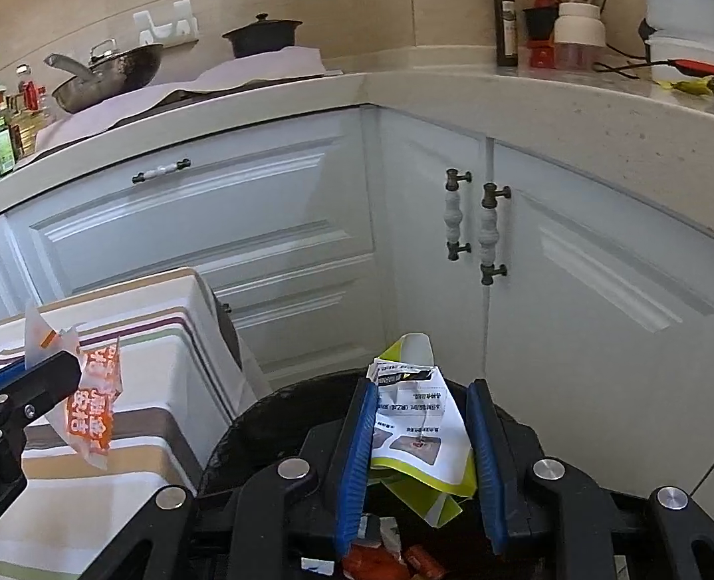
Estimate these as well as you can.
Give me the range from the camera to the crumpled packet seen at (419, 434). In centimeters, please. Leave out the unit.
10
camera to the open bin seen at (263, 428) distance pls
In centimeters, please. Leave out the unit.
36
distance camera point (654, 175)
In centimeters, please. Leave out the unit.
18
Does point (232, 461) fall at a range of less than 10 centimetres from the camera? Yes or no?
no
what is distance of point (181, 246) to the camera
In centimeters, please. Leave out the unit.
76
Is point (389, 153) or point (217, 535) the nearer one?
point (217, 535)
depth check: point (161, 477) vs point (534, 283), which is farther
point (534, 283)
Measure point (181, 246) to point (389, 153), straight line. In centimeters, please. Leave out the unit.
44
